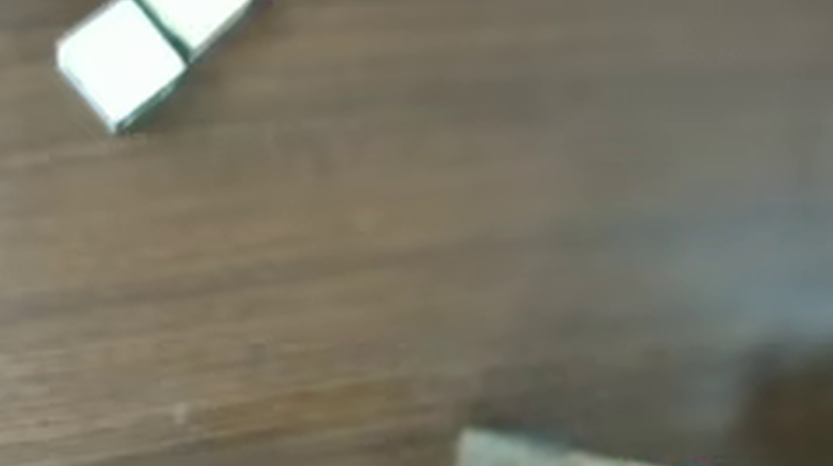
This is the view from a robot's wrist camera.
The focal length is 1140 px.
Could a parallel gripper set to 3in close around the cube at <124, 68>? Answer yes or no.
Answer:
Yes
